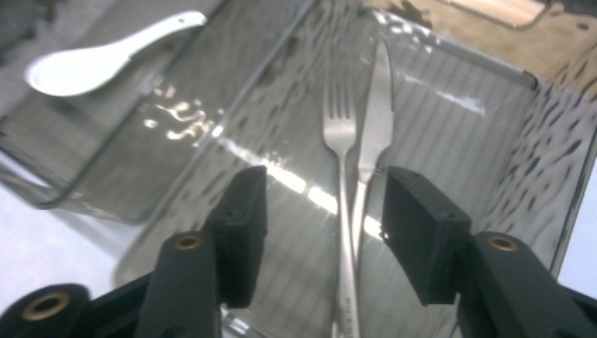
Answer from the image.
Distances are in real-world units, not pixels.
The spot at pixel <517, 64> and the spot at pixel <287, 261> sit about 22 cm from each other.
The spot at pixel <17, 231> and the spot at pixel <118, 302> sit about 22 cm from each other.
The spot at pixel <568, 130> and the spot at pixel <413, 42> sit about 13 cm from each other.
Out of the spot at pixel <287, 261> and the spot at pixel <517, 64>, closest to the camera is the spot at pixel <287, 261>.
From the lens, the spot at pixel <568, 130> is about 16 cm away.
